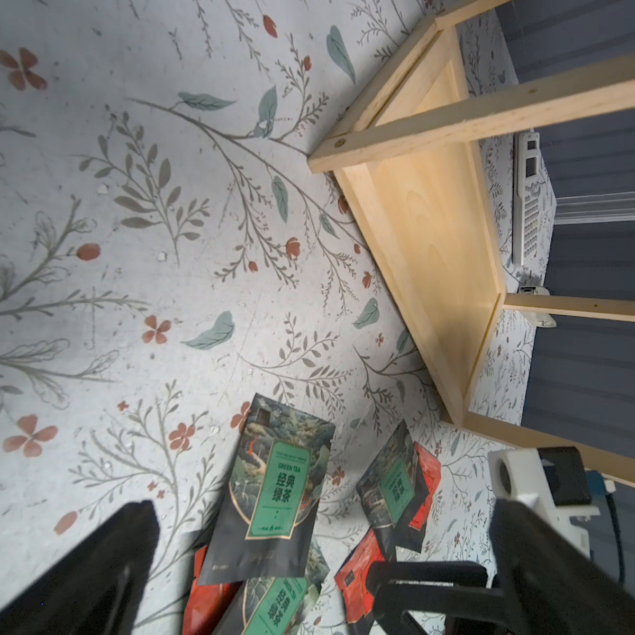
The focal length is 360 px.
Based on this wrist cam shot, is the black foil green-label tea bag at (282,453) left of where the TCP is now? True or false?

true

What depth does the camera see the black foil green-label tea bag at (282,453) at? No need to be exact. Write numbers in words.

two hundred fifteen millimetres

